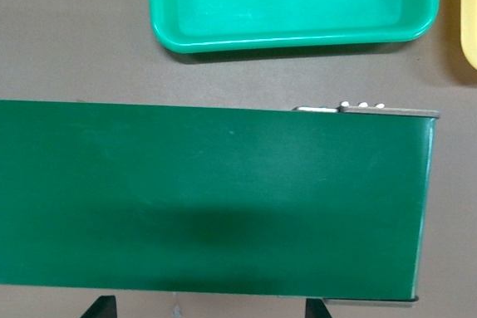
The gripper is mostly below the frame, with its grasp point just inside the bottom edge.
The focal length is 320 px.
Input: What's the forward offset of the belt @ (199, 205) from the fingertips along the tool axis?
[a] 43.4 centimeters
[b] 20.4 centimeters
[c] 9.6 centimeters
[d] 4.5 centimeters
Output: [c] 9.6 centimeters
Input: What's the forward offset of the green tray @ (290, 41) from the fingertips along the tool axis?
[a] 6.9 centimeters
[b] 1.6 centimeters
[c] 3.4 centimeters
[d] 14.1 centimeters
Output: [d] 14.1 centimeters
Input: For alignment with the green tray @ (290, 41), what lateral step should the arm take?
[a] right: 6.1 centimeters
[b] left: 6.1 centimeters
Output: [a] right: 6.1 centimeters
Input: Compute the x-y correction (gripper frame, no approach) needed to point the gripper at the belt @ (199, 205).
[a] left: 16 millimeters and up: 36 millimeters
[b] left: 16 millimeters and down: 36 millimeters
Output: [a] left: 16 millimeters and up: 36 millimeters
